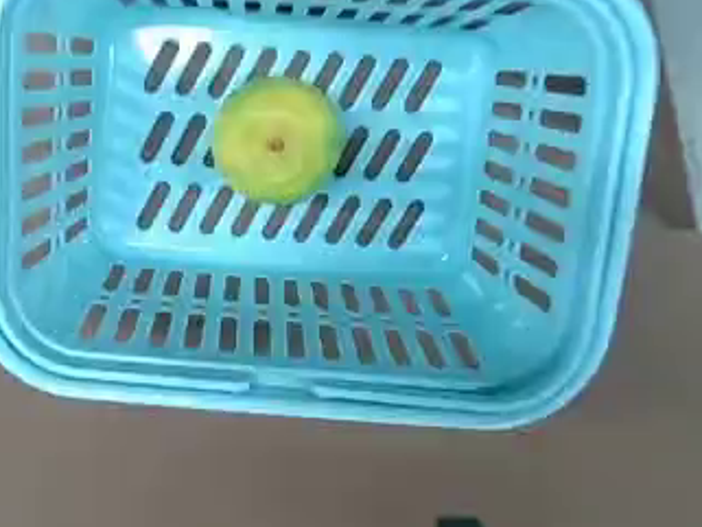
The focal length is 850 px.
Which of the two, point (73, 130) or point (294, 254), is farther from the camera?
point (294, 254)

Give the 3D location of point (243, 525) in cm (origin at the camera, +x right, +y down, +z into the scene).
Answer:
(-8.2, 20.0, 64.2)

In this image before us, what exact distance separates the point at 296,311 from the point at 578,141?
187 mm

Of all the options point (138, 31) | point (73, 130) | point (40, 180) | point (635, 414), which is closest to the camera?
point (40, 180)

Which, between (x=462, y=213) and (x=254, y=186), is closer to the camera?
(x=254, y=186)

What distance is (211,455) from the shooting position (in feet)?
2.051

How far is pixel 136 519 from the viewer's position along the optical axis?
0.631 metres

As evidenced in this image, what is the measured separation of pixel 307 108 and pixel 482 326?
6.55 inches

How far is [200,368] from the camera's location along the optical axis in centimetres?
43.5

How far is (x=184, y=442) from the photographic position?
0.621 metres

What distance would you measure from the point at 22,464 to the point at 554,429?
0.396m

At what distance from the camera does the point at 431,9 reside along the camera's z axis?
475 mm

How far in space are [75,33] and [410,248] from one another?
26.6 centimetres

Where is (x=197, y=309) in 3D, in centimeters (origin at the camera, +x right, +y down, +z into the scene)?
(-9.2, 2.8, 50.2)

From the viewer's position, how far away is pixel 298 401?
1.414 ft

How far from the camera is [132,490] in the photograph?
24.61 inches

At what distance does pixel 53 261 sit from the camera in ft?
1.568

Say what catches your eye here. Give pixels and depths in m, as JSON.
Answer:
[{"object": "basket", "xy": [296, 394], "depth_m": 0.433}]
